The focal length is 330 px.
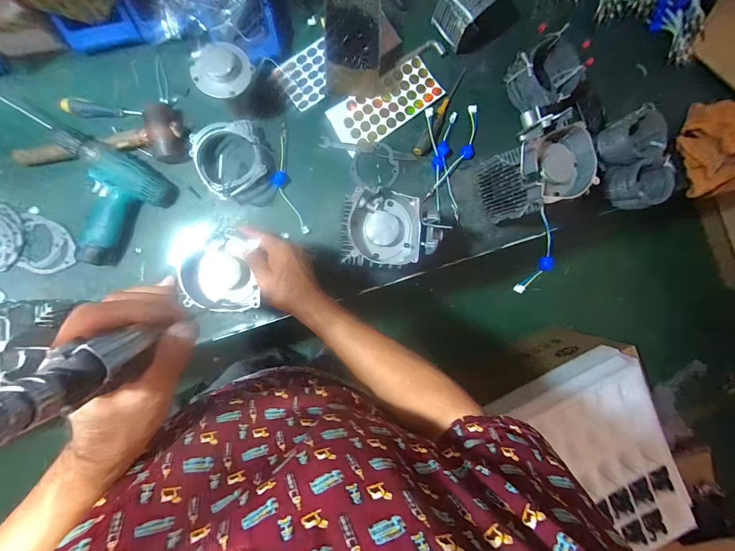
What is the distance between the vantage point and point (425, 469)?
0.243 m

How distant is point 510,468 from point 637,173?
71.7cm

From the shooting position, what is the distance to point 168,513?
0.710 ft

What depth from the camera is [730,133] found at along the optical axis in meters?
0.671

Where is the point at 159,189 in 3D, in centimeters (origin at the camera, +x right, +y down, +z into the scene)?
(-39.1, -16.3, 61.8)

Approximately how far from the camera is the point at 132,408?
24.0 cm

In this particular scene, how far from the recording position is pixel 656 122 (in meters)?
0.660

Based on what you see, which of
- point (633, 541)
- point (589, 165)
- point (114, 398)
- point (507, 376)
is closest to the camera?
point (114, 398)

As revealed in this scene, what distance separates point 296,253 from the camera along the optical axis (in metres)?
0.449

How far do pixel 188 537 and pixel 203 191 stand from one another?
60.4 centimetres

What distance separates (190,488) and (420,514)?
0.543ft

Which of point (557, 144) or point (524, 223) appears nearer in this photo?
point (557, 144)

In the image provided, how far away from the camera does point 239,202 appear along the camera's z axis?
660 millimetres

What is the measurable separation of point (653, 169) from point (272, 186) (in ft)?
2.562

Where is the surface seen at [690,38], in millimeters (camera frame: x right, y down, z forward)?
(684, -502, 678)

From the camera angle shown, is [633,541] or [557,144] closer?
[557,144]

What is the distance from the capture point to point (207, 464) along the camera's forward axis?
255mm

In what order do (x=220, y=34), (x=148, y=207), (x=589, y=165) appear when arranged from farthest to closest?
(x=148, y=207) → (x=220, y=34) → (x=589, y=165)

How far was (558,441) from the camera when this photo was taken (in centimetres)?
91.5

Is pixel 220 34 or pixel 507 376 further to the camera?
pixel 507 376

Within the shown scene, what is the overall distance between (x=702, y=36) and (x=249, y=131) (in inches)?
37.51

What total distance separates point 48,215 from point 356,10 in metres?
0.689

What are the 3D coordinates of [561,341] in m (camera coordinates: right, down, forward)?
(0.831, 0.284, 1.383)
